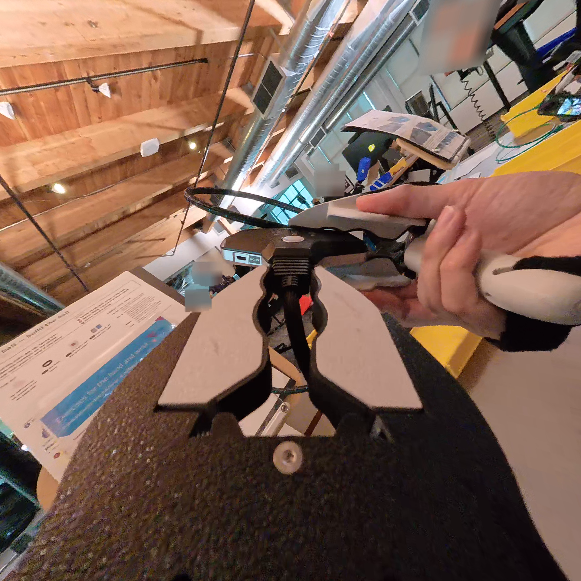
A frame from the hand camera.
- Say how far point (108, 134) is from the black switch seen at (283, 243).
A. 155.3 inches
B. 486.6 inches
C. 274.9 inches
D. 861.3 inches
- A. 155.3 inches
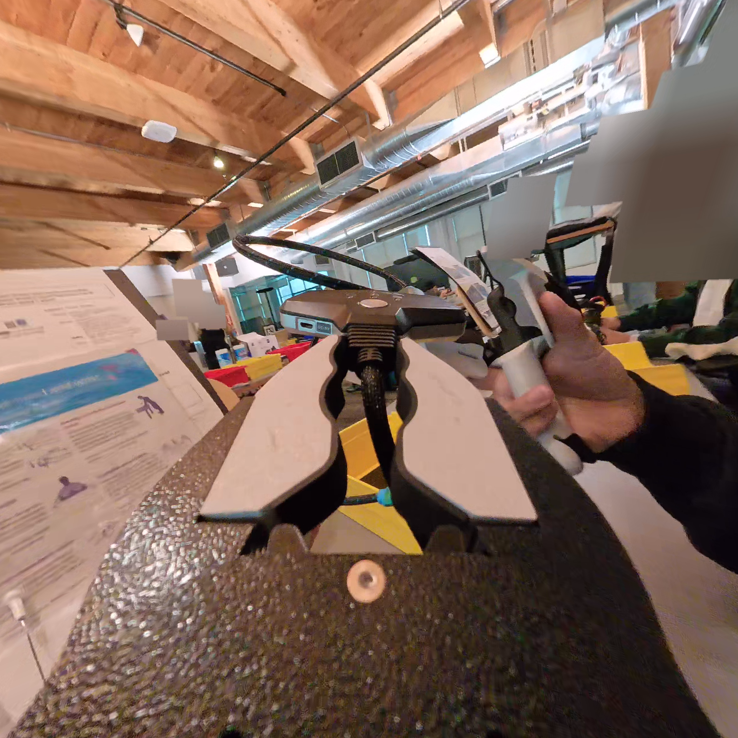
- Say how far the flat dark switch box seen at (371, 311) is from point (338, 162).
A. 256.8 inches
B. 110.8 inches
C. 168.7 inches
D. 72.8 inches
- C. 168.7 inches
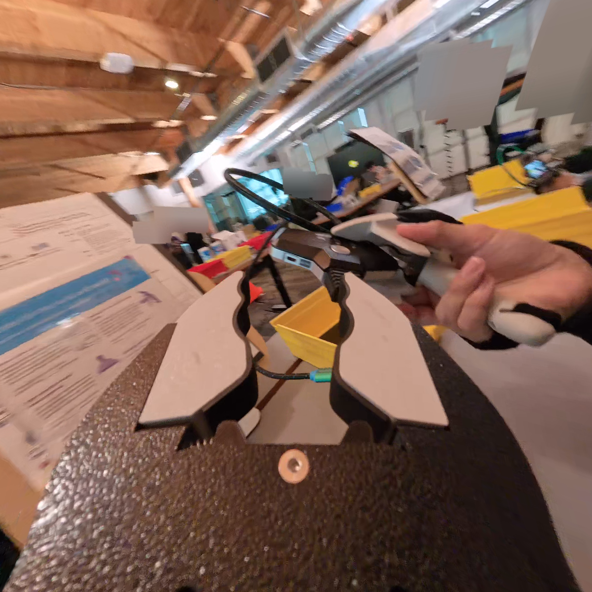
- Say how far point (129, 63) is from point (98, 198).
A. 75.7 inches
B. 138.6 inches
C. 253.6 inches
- B. 138.6 inches
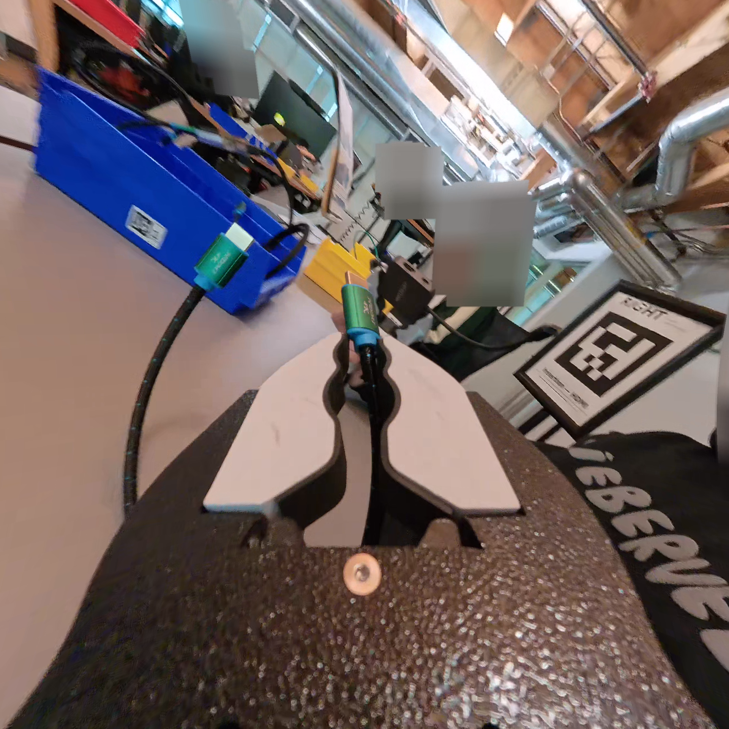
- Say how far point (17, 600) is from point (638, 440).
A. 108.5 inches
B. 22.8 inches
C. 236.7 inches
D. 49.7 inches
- B. 22.8 inches
